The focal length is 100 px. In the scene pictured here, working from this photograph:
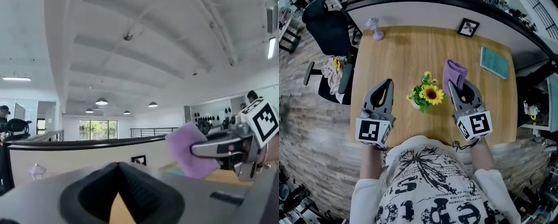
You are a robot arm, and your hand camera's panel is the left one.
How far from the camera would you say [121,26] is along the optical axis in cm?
229.5

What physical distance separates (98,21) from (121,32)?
0.717 meters

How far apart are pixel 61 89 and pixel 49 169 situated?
2.884 metres

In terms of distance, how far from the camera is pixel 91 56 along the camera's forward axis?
123.95 inches

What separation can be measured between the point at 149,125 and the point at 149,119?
0.431m

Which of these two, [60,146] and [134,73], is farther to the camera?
[134,73]

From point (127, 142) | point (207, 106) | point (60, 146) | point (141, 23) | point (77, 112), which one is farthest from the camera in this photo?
point (207, 106)

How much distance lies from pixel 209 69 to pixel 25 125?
651.5 cm

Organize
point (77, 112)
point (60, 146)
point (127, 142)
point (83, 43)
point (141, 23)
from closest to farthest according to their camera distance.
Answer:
1. point (60, 146)
2. point (127, 142)
3. point (141, 23)
4. point (83, 43)
5. point (77, 112)

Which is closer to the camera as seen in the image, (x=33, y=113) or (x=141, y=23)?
(x=141, y=23)

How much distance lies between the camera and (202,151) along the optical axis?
0.638 feet

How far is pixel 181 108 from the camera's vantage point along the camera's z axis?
637.7 cm

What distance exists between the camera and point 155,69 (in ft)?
15.138

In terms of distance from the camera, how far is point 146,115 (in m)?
6.952

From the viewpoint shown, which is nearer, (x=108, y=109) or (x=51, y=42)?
(x=51, y=42)

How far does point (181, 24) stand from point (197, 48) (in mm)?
1361

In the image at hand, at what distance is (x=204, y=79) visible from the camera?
520.4 centimetres

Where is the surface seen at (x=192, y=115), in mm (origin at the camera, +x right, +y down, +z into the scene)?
(3369, 216, 6562)

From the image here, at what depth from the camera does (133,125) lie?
21.381 ft

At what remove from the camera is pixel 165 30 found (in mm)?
2553

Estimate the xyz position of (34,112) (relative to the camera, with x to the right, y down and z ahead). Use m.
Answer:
(-4.398, 0.030, 3.064)

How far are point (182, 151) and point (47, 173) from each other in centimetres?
60.1

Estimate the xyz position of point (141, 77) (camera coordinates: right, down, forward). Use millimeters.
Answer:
(135, -1706, 5157)
